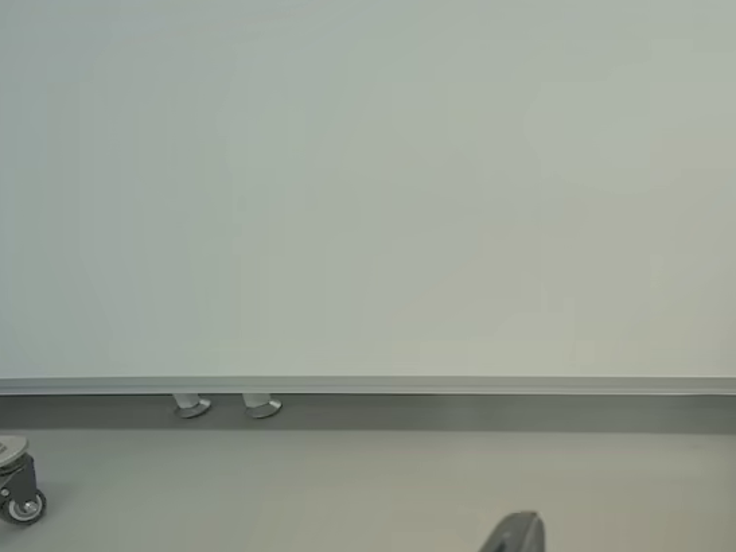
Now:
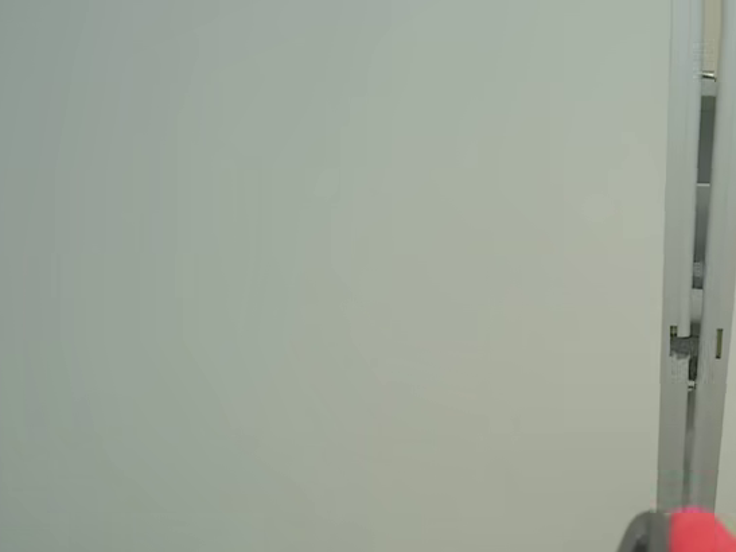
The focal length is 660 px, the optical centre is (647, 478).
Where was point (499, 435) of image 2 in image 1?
[550, 29]
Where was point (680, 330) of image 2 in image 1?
out of view
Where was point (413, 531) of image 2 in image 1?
[435, 210]
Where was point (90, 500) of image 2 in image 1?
[3, 175]
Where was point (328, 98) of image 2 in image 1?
out of view
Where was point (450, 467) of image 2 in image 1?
[476, 96]
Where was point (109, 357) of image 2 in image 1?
out of view
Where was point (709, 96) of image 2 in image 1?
out of view
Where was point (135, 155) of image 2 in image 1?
out of view
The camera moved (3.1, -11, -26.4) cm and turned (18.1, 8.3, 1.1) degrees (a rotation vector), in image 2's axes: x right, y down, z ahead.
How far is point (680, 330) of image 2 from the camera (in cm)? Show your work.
In image 1: out of view, so can't triangulate
Estimated depth ~ 76.8 cm
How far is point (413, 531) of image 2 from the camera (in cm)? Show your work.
In image 1: (435, 210)
Lens distortion: small
With the camera's turn undone = (435, 210) rotated by (-18.1, -8.3, -1.1) degrees = (340, 429)
Parallax in y = 429 - 531 = -102 px
Pixels from centre = 429 - 478 = -49 px
Depth = (focal length * move down - pixels from centre * move ahead) / parallax = (660 * (-11) - (-49) * (-26.4)) / (-102) = (-7260 - 1293.6) / (-102) = -8553.6 / (-102) = 83.9 cm
